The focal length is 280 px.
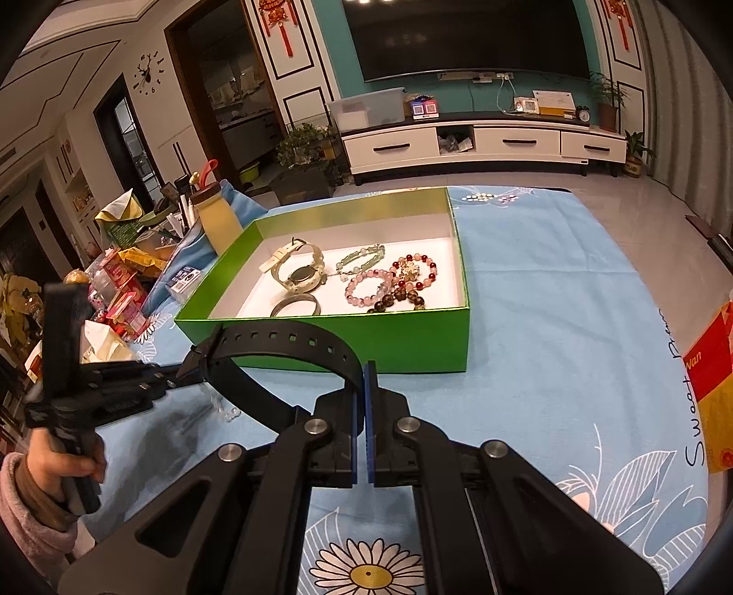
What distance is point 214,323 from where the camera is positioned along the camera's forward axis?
0.737ft

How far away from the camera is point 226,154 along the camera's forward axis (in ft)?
7.644

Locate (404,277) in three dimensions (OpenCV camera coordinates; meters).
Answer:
(0.047, -0.023, 0.310)

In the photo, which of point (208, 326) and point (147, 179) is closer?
point (208, 326)

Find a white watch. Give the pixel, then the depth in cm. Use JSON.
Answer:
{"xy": [300, 270], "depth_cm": 34.8}

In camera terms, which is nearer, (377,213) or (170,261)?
(377,213)

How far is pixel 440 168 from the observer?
5.465ft

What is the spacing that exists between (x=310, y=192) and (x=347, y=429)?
186.5 cm

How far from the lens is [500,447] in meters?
0.064

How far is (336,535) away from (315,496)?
0.112 feet

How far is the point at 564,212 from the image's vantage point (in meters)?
0.344

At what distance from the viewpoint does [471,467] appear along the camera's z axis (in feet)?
0.214

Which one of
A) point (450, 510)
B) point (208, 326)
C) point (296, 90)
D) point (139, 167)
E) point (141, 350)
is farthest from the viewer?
point (139, 167)

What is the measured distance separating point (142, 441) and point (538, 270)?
0.492 meters

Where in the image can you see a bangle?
(293, 304)

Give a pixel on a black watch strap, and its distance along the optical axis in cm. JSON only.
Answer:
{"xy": [284, 345], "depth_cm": 9.1}

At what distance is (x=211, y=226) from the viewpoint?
0.450 m

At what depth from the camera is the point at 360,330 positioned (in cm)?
19.3

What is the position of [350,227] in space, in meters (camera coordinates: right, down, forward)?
(-0.015, -0.094, 0.366)

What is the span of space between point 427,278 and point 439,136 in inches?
65.68
